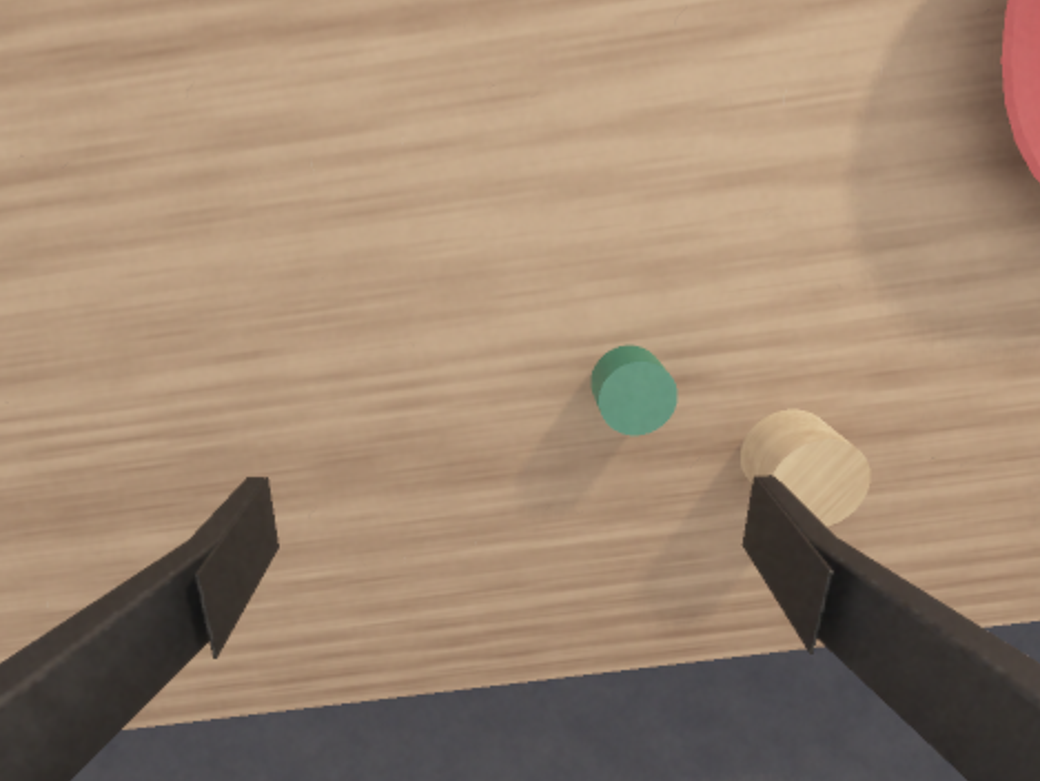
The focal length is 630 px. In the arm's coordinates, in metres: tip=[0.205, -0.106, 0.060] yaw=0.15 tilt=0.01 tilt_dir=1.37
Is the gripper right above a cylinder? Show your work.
Cylinder: pixel (633, 391)
Going straight down, the gripper lands at: (505, 356)
Offset right in the image: about 0.049 m
Offset up in the image: about -0.007 m
Image right, in the arm's axes = (cos(yaw), sin(yaw)) = (cos(0.15), sin(0.15)) = (0.989, 0.149)
Image up, in the arm's axes = (-sin(yaw), cos(yaw)) = (-0.149, 0.989)
Move = offset right * image right + offset up * image up = 0.049 * (0.989, 0.149) + (-0.007) * (-0.149, 0.989) = (0.050, 0.000) m
Target = tip + move = (0.205, -0.106) + (0.050, 0.000) = (0.255, -0.106) m
Length of the move = sqrt(0.050^2 + 0.000^2) = 0.050 m
Lined up (within 0.02 m)? 0.050 >= 0.02, so no
